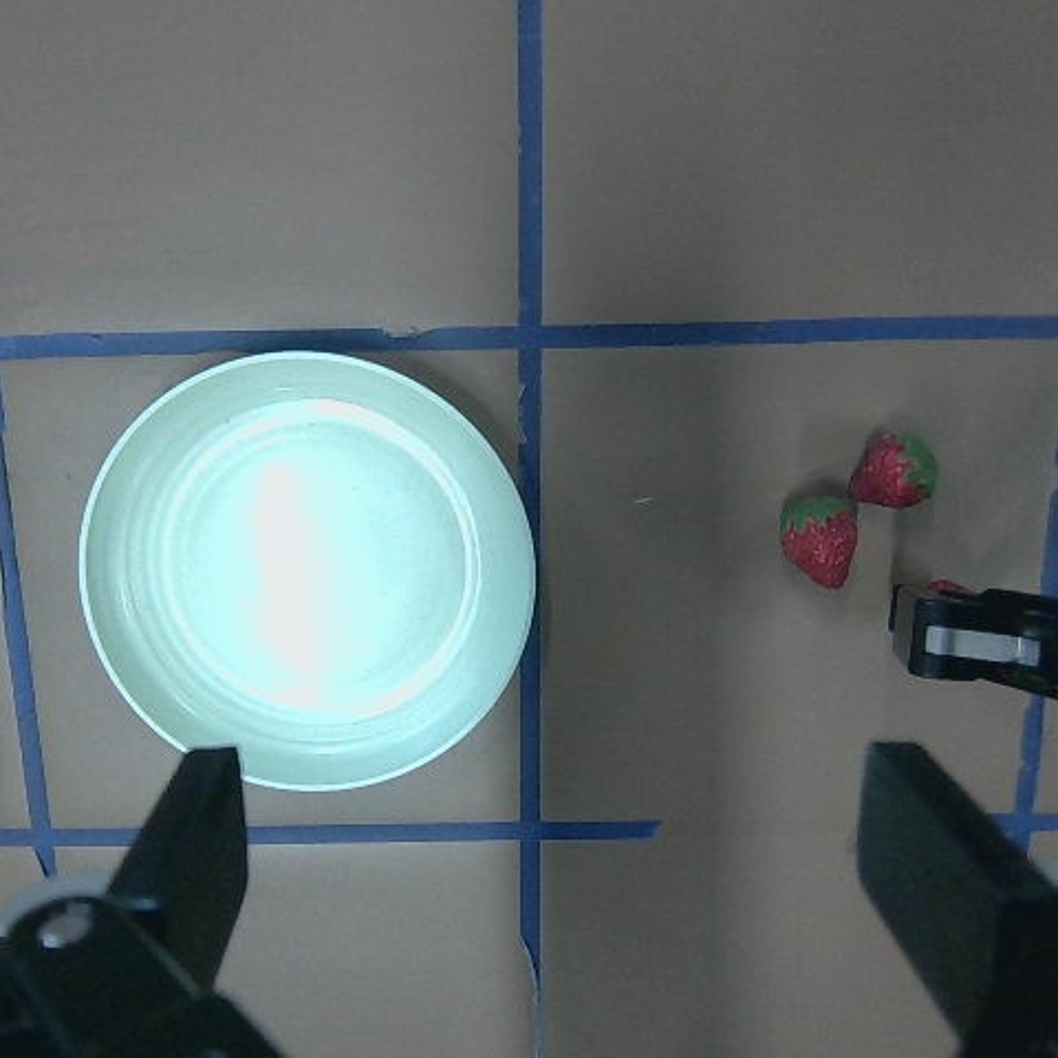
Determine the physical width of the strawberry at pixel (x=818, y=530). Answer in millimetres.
In reality, the strawberry at pixel (x=818, y=530) is 31 mm wide.

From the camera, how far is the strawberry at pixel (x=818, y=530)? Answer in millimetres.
The strawberry at pixel (x=818, y=530) lies at roughly 440 mm from the camera.

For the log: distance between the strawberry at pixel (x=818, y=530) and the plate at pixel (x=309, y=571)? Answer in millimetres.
The estimated distance from the plate at pixel (x=309, y=571) to the strawberry at pixel (x=818, y=530) is 224 mm.

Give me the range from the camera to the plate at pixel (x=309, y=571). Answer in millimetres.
The camera sees the plate at pixel (x=309, y=571) at a depth of 467 mm.

